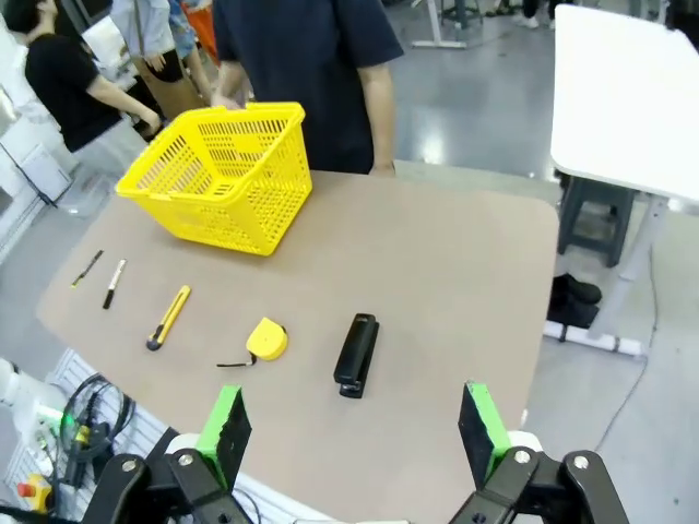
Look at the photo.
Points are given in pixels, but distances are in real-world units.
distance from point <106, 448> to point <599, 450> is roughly 58.7 in
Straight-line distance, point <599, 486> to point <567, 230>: 65.7 in.
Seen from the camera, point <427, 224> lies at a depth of 26.9 in.
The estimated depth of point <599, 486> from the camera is 3.0 in.
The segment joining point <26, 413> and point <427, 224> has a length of 40.1 in.
